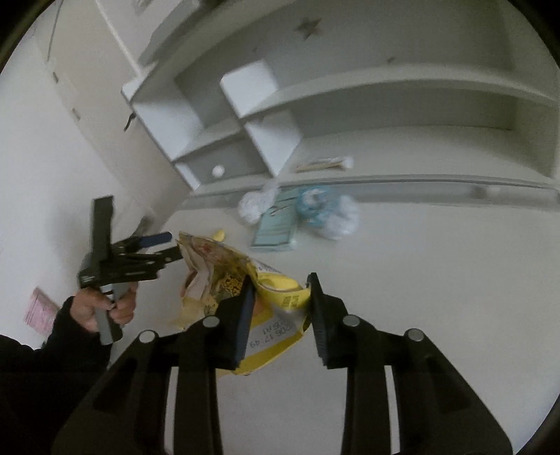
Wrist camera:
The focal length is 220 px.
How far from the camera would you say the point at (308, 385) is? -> 0.133 meters.
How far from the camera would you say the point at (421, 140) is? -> 0.263 meters.
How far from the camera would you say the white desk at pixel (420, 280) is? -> 0.149 meters.
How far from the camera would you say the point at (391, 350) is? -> 0.064 meters.
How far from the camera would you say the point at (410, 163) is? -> 0.244 meters.
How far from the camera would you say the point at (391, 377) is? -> 0.101 meters.
